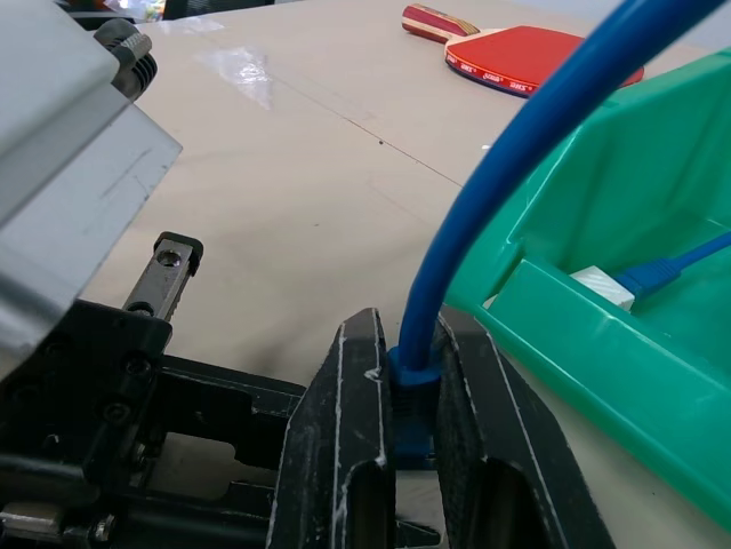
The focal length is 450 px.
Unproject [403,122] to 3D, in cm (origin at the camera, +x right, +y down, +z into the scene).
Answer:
(3.3, -11.5, 34.1)

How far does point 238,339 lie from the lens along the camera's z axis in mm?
173

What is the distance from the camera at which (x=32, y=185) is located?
0.064m

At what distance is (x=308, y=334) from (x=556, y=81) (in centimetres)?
13.9

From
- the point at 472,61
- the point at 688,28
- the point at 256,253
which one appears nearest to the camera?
the point at 688,28

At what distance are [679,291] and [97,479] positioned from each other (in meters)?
0.223

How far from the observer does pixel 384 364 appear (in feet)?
0.237

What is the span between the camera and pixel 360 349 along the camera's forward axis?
7.5 cm

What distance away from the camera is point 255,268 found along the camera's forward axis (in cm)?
20.4

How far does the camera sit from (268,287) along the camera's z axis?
0.195 meters

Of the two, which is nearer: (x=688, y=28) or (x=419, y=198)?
(x=688, y=28)

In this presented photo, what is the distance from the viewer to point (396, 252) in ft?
0.734

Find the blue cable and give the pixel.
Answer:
[514, 172]

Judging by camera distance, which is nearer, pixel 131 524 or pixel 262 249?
pixel 131 524

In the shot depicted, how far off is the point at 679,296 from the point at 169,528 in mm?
210

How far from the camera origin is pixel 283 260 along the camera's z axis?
21.1cm

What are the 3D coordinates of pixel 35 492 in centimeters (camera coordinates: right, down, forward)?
(-6.3, 4.2, 8.7)

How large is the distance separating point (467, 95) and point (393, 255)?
0.772ft
